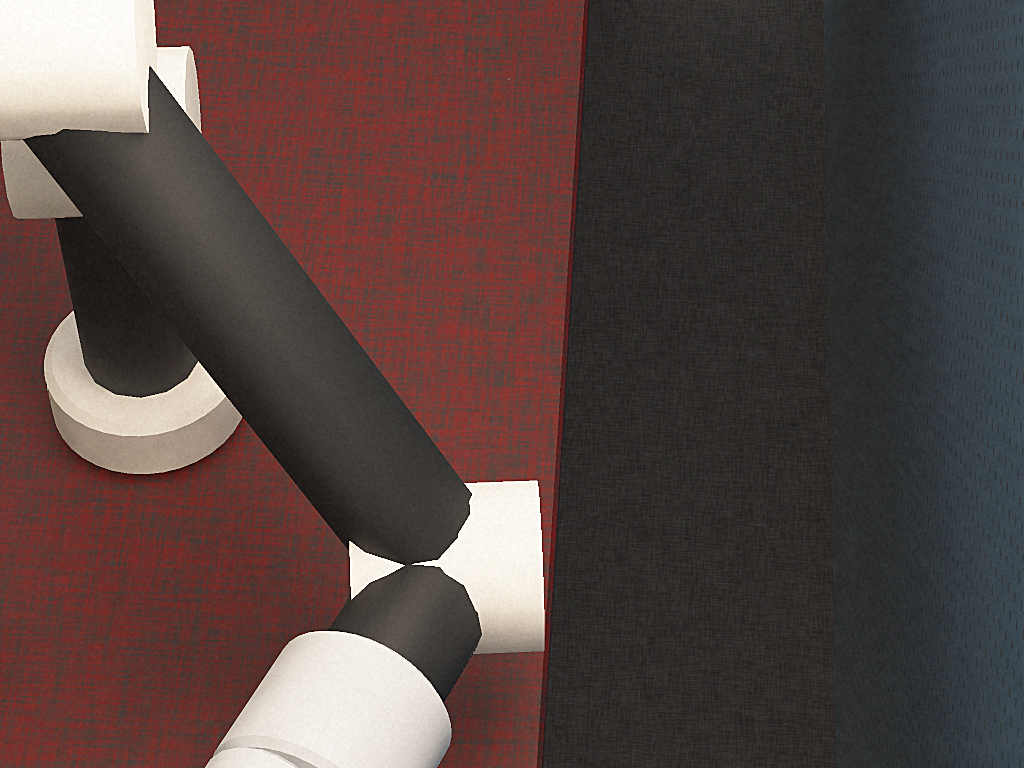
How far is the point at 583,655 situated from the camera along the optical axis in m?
2.049

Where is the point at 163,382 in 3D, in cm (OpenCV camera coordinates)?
(-15.1, -0.1, 119.2)

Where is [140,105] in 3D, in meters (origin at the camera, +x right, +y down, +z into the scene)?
(-0.124, -0.093, 0.920)

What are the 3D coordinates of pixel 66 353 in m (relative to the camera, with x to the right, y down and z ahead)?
(-0.196, -0.013, 1.212)

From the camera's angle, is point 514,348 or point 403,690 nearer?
point 403,690

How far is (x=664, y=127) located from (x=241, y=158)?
43.23 inches

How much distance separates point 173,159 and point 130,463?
0.930 feet

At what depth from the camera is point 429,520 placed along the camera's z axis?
1027 millimetres

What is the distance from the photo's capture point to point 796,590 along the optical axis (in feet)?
6.839

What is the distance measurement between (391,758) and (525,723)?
0.551 feet

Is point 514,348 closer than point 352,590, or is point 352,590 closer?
point 352,590

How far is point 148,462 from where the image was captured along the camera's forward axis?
1.202 meters

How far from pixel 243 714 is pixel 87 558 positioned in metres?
0.224

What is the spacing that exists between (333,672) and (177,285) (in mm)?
148

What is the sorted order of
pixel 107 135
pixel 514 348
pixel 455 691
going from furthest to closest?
pixel 514 348
pixel 455 691
pixel 107 135

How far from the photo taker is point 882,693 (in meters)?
1.660

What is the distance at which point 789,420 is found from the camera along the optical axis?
2188 millimetres

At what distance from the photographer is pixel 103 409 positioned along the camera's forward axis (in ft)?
3.910

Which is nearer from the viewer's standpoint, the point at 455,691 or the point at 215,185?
the point at 215,185

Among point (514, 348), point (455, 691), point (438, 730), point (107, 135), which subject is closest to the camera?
point (107, 135)

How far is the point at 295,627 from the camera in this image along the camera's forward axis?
1161mm

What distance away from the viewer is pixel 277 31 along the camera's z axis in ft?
4.560

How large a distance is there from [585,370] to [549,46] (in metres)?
0.857
